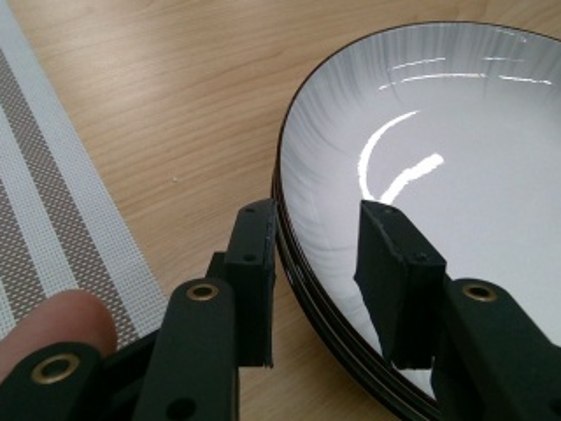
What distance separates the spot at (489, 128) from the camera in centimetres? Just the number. 19.9
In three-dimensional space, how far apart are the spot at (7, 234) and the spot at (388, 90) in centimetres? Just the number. 18.5
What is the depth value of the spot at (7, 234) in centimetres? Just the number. 15.5
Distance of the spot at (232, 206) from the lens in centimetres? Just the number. 17.8
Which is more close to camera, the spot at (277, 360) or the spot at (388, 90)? spot at (277, 360)
